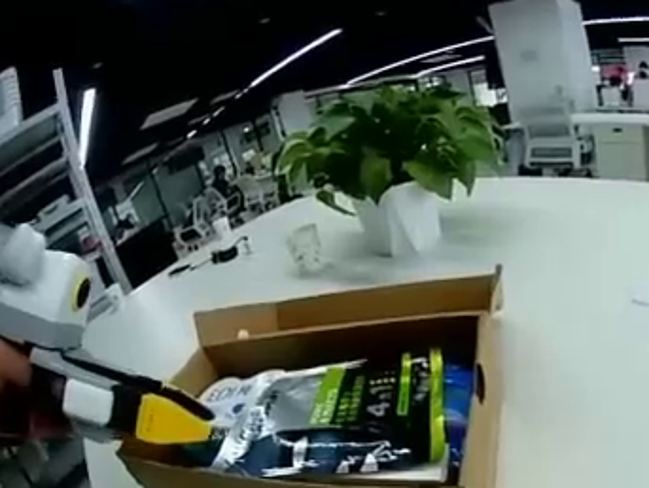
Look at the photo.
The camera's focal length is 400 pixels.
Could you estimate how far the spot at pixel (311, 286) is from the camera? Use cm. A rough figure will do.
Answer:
The camera is 71cm from the spot at pixel (311, 286).
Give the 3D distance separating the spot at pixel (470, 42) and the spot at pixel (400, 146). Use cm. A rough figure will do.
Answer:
I get 598cm.
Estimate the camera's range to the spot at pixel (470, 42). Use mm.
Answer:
Roughly 5403mm.
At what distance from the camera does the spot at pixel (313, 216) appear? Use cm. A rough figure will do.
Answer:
Somewhere near 137cm.
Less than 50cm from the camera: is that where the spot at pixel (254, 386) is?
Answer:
Yes
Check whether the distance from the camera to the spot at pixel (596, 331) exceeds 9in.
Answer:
Yes
